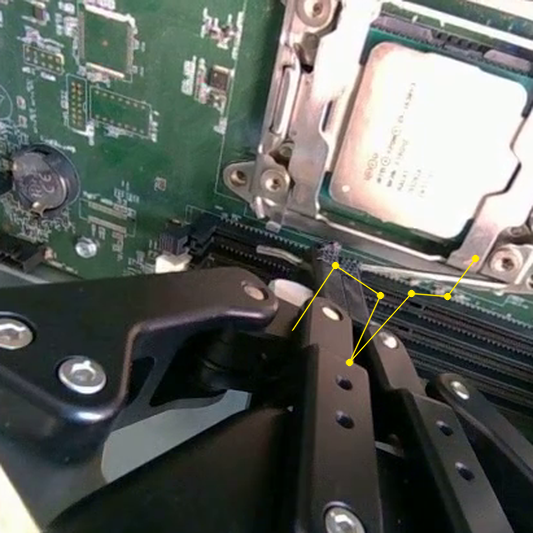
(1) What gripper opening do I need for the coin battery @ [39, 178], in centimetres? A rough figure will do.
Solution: ~2 cm
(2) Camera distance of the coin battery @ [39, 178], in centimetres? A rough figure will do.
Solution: ~17 cm
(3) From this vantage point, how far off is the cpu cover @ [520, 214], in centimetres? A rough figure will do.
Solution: ~14 cm
